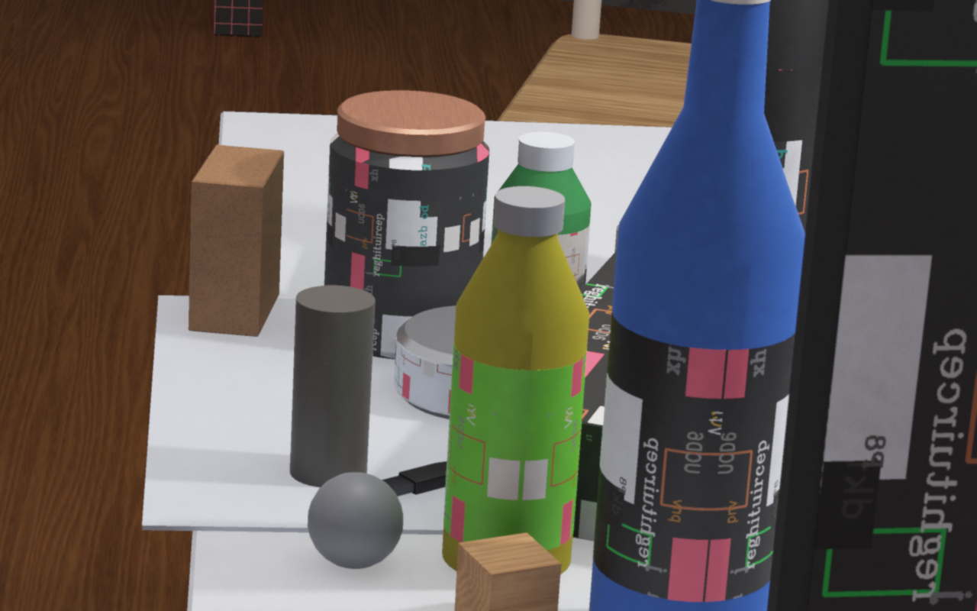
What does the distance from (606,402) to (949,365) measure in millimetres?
398

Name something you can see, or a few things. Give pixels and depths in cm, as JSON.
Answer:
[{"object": "jar", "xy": [406, 203], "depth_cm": 143.7}, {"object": "plug", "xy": [419, 479], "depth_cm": 130.8}]

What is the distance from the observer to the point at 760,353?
1.10 meters

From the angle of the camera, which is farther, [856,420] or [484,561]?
[484,561]

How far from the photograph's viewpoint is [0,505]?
9.119 ft

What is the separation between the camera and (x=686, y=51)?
9.216 feet

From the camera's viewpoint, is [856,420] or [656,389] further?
[656,389]

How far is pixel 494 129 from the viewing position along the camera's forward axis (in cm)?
190.2

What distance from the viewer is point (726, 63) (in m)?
1.08

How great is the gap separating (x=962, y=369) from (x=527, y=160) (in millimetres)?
743

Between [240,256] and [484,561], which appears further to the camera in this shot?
[240,256]

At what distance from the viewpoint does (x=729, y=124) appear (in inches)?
42.67

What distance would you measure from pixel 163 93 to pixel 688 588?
10.444ft

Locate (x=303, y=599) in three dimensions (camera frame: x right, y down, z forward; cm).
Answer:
(-8.0, 12.7, 120.2)

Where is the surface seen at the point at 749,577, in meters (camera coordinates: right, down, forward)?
(0.107, 0.112, 1.136)

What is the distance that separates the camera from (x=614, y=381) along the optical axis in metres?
1.12

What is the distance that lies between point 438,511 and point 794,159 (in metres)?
0.34

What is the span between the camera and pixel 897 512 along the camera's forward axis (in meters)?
0.76
